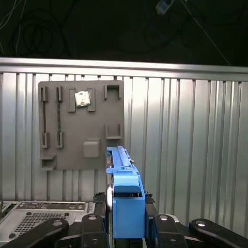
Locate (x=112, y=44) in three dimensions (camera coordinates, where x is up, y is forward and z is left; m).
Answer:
(0.505, 1.303, 0.072)

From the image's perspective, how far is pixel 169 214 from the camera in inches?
20.85

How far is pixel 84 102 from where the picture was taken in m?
0.480

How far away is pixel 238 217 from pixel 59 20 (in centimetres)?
134.2

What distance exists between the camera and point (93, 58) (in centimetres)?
129.6

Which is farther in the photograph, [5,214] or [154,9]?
[154,9]

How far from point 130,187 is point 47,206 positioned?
1.313ft

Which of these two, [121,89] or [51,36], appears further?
[51,36]

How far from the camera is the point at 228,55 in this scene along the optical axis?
1.388m

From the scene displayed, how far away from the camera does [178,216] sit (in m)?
0.533

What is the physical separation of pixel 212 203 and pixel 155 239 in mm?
509

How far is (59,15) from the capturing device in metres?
1.260

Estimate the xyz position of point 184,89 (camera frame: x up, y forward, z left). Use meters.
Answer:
(0.086, 0.524, -0.150)

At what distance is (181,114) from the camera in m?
0.525

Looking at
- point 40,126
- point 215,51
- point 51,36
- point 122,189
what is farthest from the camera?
point 215,51

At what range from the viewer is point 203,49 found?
136.9 cm

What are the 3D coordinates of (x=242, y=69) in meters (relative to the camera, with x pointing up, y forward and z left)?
(0.137, 0.537, -0.301)

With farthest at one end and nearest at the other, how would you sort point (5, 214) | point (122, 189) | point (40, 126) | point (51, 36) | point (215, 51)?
point (215, 51) > point (51, 36) > point (40, 126) > point (5, 214) > point (122, 189)

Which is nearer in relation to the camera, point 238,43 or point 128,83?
point 128,83

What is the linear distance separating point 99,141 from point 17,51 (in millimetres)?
1100

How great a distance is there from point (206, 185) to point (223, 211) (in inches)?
3.36

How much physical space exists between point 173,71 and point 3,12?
1276 mm

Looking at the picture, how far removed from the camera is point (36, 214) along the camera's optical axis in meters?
0.418
